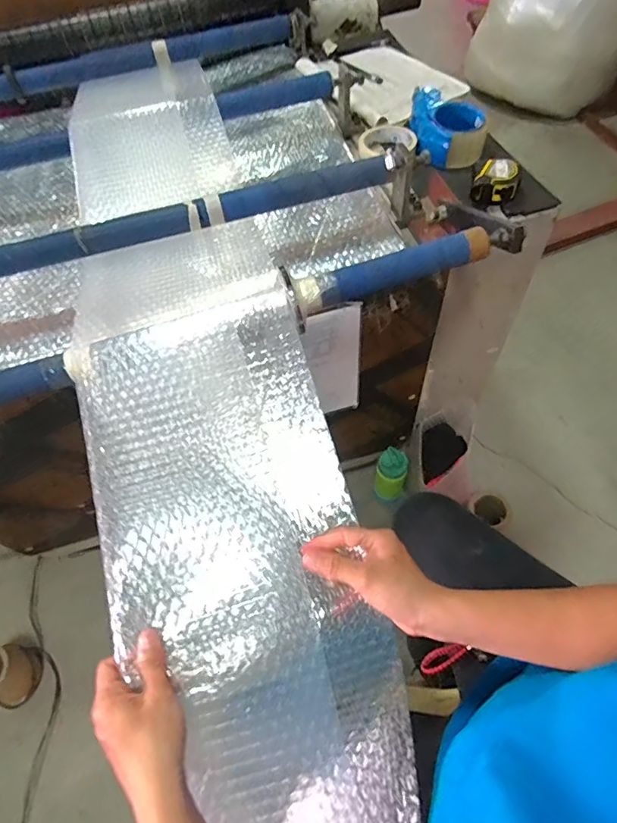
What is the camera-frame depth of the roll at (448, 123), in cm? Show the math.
Edges: (437, 90), (437, 169)
Actual size across the view ~ 12.8 cm
Size in the image = 169 - 90 = 79 px
Focal length ~ 470 px
Distance = focal length * actual size / size in the image = 470 * 12.8 / 79 = 76.2 cm
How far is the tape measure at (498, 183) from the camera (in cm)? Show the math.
Edges: (471, 182), (520, 182)
Actual size across the view ~ 7.2 cm
Size in the image = 520 - 471 = 49 px
Distance = focal length * actual size / size in the image = 470 * 7.2 / 49 = 69.1 cm
